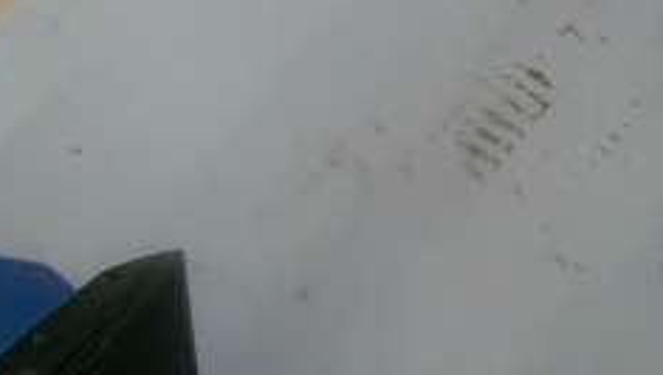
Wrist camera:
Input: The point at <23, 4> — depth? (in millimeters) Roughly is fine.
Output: Around 391 millimetres.
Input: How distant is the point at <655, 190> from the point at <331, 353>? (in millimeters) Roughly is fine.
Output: Around 201 millimetres.
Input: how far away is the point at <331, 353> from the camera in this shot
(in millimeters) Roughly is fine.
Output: Around 331 millimetres.
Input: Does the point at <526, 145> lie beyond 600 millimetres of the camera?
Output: No.
